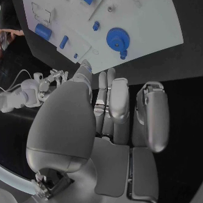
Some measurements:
What's the 3D distance the disc at (117, 40) to the point at (50, 45)? A rough figure will do.
=> 34 cm
What's the 3D distance the point at (128, 29) to the point at (26, 7)? A rough figure will do.
=> 33 cm
What's the 3D distance the point at (125, 66) to the point at (52, 55)? A rough figure will do.
=> 41 cm
What's the 3D distance the point at (50, 24) to the point at (59, 32)? A rough figure will do.
=> 4 cm
Need the closer of the disc at (117, 40) and the point at (125, 66) to the camera.
=> The disc at (117, 40)
The point at (59, 32): more than 10 cm from the lens or not?
=> Yes
Which lies at the greater depth: the point at (50, 45) or the point at (26, 7)?
=> The point at (50, 45)
Tell me if the point at (50, 24) is farther away than the point at (128, 29).
=> Yes
